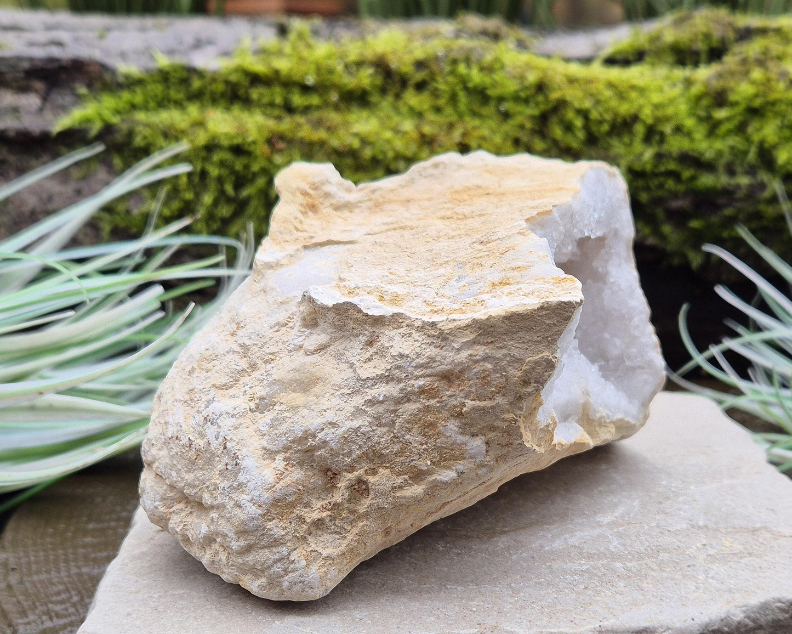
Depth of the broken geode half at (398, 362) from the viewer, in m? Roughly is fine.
0.24
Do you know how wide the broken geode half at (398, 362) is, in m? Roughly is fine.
0.08
